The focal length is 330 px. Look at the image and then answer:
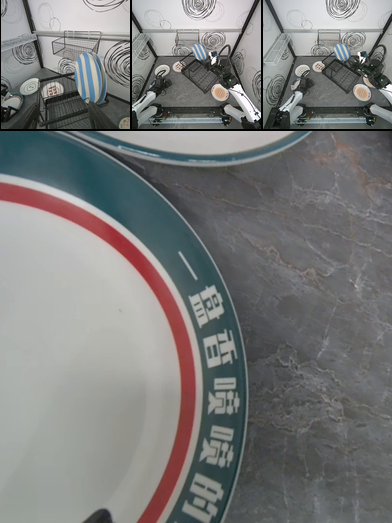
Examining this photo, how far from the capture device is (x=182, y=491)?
13.2 centimetres

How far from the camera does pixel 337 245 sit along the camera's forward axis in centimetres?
17.5

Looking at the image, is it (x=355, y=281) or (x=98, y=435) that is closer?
(x=98, y=435)

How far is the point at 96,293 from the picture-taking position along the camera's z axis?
16.1cm

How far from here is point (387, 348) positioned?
16.4 cm

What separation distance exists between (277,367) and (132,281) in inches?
3.01

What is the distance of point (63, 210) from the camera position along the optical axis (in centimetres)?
15.9

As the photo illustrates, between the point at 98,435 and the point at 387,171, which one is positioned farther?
the point at 387,171

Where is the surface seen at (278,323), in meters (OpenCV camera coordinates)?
(0.043, -0.002, 0.164)

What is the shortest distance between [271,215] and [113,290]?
8.8 centimetres

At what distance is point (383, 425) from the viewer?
0.154 metres

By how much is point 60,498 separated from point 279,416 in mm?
94

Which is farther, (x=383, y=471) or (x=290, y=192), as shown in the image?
(x=290, y=192)

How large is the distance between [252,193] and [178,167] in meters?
0.040

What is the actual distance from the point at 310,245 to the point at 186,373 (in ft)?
0.310

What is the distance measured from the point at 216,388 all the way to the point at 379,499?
0.322ft

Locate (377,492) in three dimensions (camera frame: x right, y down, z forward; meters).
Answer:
(0.090, 0.077, 0.147)

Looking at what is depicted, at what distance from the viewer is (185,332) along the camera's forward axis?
0.148m

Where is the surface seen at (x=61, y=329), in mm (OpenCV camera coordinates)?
(-54, 1, 158)

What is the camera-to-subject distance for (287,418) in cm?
15.3

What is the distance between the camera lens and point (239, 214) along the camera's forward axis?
176 mm
